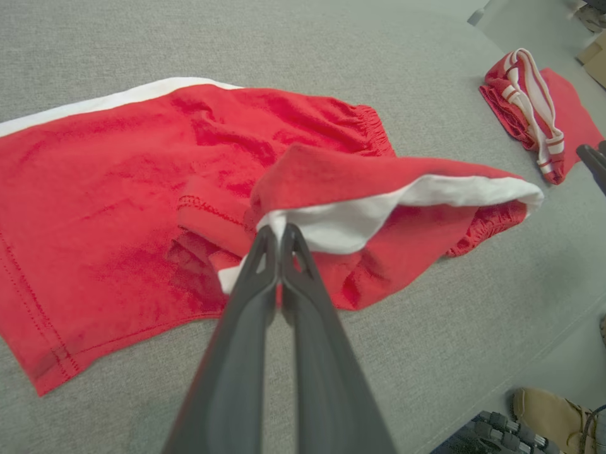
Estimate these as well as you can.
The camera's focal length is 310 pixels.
Query: Which would the camera see as farther away: point (526, 384) or point (186, 25)?
Result: point (526, 384)
Query: Tell me which of point (65, 193) and point (466, 300) is more distant from the lens.
Result: point (466, 300)
Query: How far would I have to move to get from point (526, 384) to point (65, 193) in a straight line (inches)?
Result: approx. 33.5 inches
